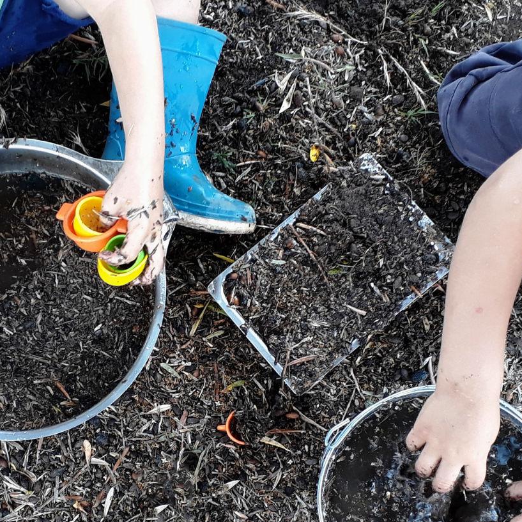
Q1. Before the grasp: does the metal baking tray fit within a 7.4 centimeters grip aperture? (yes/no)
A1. No

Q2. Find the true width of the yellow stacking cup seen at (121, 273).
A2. About 4.7 centimeters

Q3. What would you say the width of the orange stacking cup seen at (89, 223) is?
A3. About 5.3 centimeters

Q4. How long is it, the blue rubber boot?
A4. About 23.1 centimeters

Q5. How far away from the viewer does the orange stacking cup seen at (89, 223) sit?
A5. About 70.8 centimeters

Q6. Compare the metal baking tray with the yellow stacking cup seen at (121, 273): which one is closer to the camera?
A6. The yellow stacking cup

